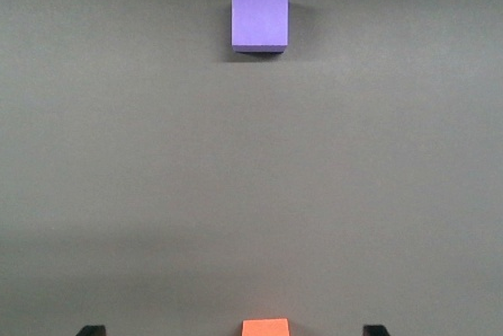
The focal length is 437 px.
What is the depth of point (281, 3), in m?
0.475
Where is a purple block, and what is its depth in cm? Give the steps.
Pixel: (260, 18)
Opposite edges: (231, 20), (288, 20)
Size in the image = 288 − 231 = 57 px
Actual size ≈ 6.3 cm
Depth = focal length × actual size ÷ size in the image = 437 × 6.3 ÷ 57 = 48.3 cm
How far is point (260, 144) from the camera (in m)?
0.558
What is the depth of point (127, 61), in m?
0.541
